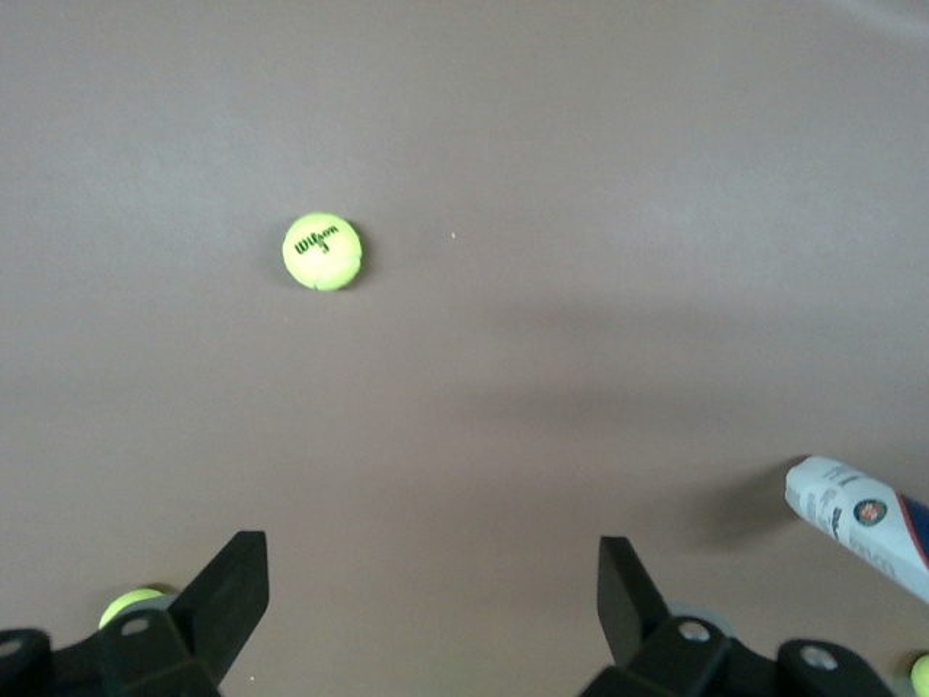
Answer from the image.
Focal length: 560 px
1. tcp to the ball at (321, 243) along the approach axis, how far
0.333 m
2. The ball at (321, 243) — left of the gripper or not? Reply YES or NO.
YES
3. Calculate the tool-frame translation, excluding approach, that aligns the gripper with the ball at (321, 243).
left by 0.117 m, up by 0.130 m
